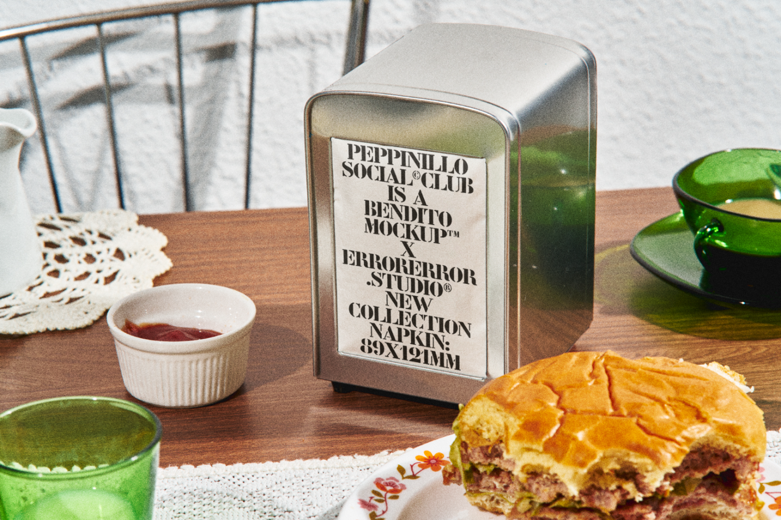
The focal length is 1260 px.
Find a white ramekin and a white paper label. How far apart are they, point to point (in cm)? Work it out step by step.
White ramekin: at (184, 358), depth ≈ 59.5 cm
White paper label: at (411, 257), depth ≈ 58.4 cm
Offset across the image ≈ 11.7 cm
Depth offset = 59.5 - 58.4 = 1.1 cm
Straight-line distance = sqrt(offset across the image^2 + depth offset^2) = sqrt(11.7^2 + 1.1^2) = 11.8 cm
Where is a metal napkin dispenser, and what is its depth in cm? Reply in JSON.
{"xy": [451, 211], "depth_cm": 56.9}
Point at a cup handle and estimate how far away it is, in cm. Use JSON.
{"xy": [706, 239], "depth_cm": 68.9}
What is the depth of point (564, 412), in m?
0.499
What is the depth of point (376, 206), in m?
0.583
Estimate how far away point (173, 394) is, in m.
0.607
